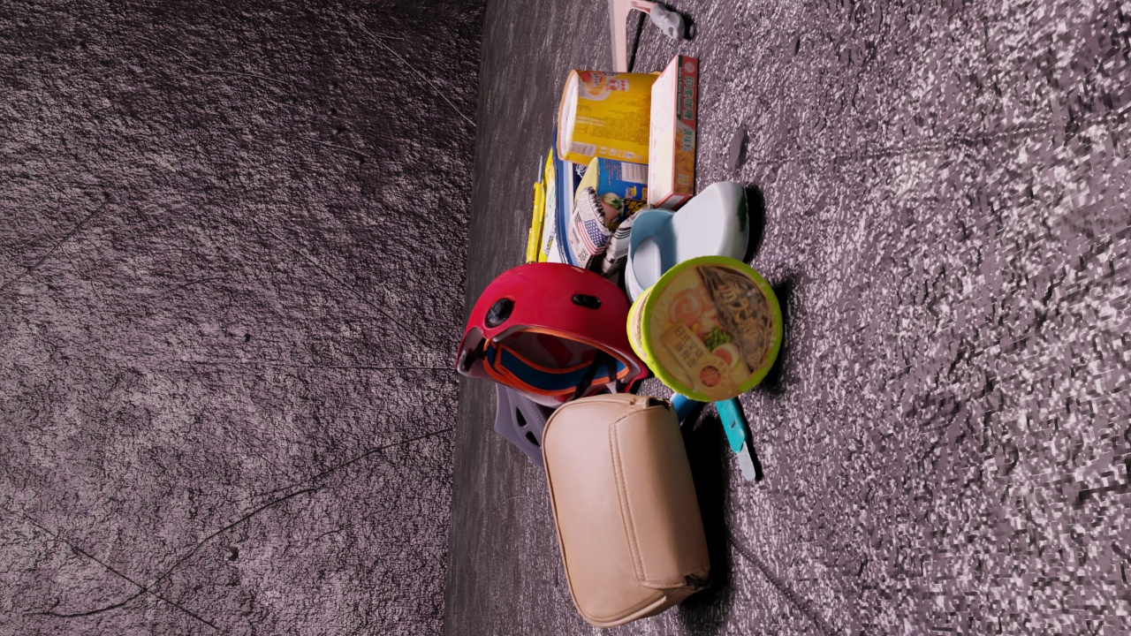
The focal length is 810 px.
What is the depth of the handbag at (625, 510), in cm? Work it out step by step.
Edge pixels: (600, 395), (649, 616)
Real span ≈ 20.7 cm
Span in pixels = √((649 − 600)² + (616 − 395)²) = 226 px
Depth = focal length × real span / span in pixels = 810 × 20.7 / 226 = 74.2 cm
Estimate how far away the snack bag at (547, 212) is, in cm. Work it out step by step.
Edge pixels: (550, 147), (546, 260)
Real span ≈ 17.8 cm
Span in pixels = √((550 − 546)² + (260 − 147)²) = 113 px
Depth = focal length × real span / span in pixels = 810 × 17.8 / 113 = 127.6 cm
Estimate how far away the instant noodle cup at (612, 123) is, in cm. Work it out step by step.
Edge pixels: (557, 118), (649, 118)
Real span ≈ 11.4 cm
Span in pixels = 649 − 557 = 92 px
Depth = focal length × real span / span in pixels = 810 × 11.4 / 92 = 100.4 cm
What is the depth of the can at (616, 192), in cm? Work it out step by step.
Edge pixels: (611, 158), (612, 230)
Real span ≈ 8.5 cm
Span in pixels = √((612 − 611)² + (230 − 158)²) = 72 px
Depth = focal length × real span / span in pixels = 810 × 8.5 / 72 = 95.6 cm
